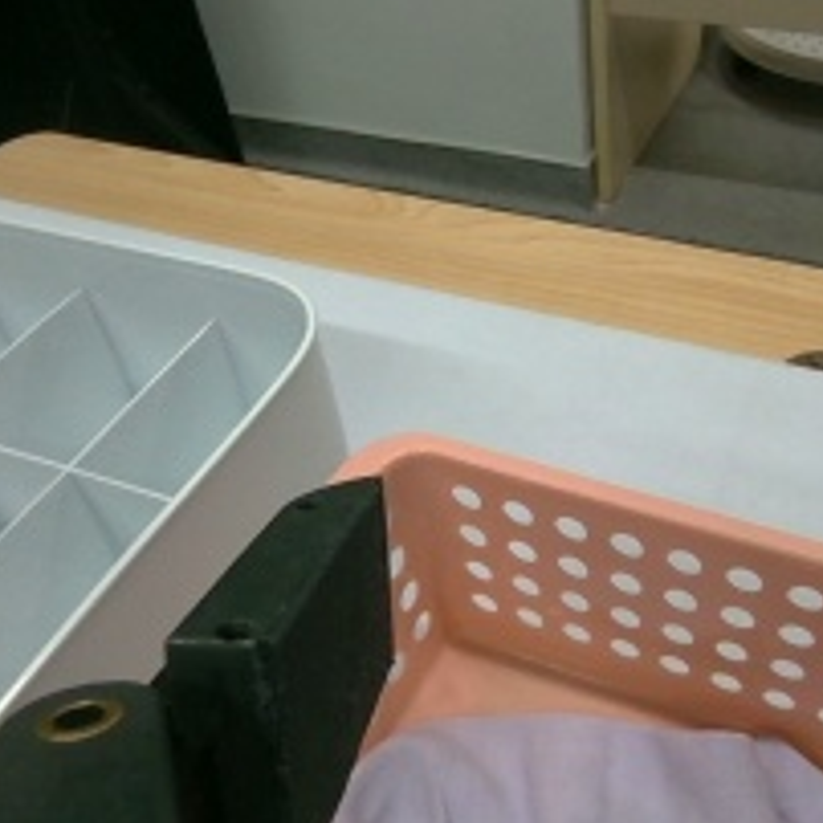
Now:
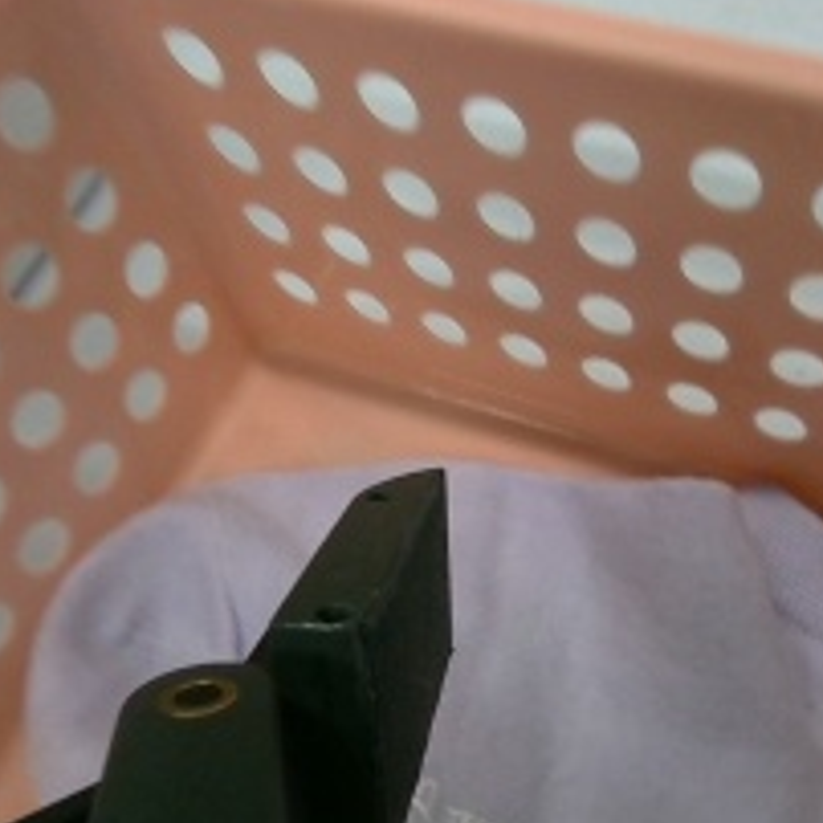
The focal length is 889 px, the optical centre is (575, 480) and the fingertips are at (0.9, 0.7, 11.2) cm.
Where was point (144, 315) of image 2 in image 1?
[403, 621]
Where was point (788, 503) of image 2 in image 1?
[786, 748]
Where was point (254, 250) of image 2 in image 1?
[465, 583]
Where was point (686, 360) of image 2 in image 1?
[723, 661]
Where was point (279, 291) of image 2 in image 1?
[472, 604]
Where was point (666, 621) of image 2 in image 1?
[712, 818]
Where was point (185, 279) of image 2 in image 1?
[424, 598]
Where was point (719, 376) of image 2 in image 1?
[742, 671]
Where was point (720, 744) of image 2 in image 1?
out of view
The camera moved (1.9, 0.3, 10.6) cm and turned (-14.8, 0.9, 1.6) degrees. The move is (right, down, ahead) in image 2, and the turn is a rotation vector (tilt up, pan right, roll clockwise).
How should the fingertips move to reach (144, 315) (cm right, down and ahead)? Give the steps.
Same point in image 1: (403, 621)
Lens distortion: small
With the camera's turn undone = (403, 621) rotated by (14.8, -0.9, -1.6) degrees = (391, 395)
Disparity in x = 391 - 144 = 247 px
Pixels from centre = 391 - 575 = -184 px
Depth = (focal length * move right - pixels from centre * move ahead) / disparity = (889 * 1.9 - (-184) * 10.6) / 247 = (1689.1 - (-1950.4)) / 247 = 3639.5 / 247 = 14.7 cm
Right of the camera = (x - centre x) * depth / focal length = (144 - 575) * 14.7 / 889 = -7.1 cm
Down from the camera = (y - centre y) * depth / focal length = (315 - 480) * 14.7 / 889 = -2.7 cm
Offset = (right, down, depth) - fingertips = (-7.1, -2.7, 14.7) - (0.9, 0.7, 11.2) = (-8.0, -3.4, 3.5) cm
Would closing now pinch that exact spot? no
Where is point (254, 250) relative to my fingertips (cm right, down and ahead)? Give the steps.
Same point in image 1: (465, 583)
Lens distortion: small
With the camera's turn undone = (465, 583) rotated by (14.8, -0.9, -1.6) degrees = (450, 355)
Disparity in x = 450 - 254 = 196 px
Pixels from centre = 450 - 575 = -125 px
Depth = (focal length * move right - pixels from centre * move ahead) / disparity = (889 * 1.9 - (-125) * 10.6) / 196 = (1689.1 - (-1325)) / 196 = 3014.1 / 196 = 15.4 cm
Right of the camera = (x - centre x) * depth / focal length = (254 - 575) * 15.4 / 889 = -5.6 cm
Down from the camera = (y - centre y) * depth / focal length = (250 - 480) * 15.4 / 889 = -4.0 cm
Offset = (right, down, depth) - fingertips = (-5.6, -4.0, 15.4) - (0.9, 0.7, 11.2) = (-6.5, -4.7, 4.2) cm
Would closing now pinch that exact spot? no
